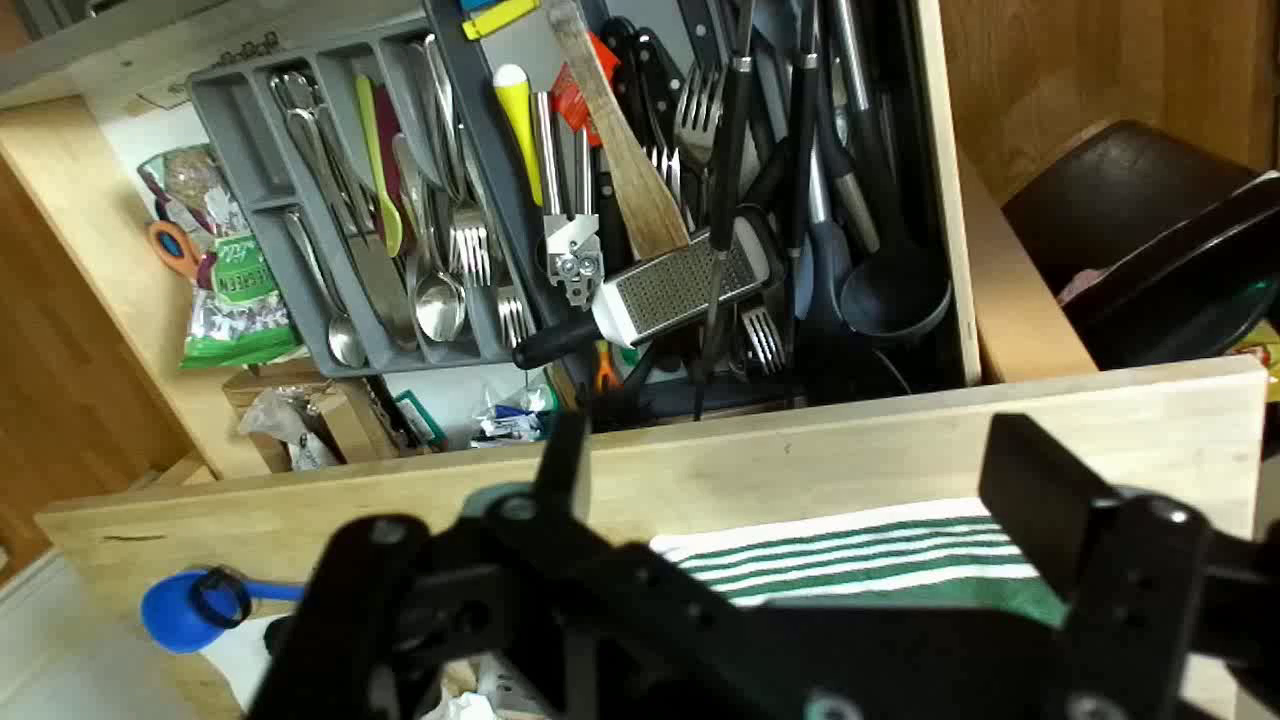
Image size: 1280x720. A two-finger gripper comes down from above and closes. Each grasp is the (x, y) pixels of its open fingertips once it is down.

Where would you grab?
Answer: [[530, 323], [558, 368]]

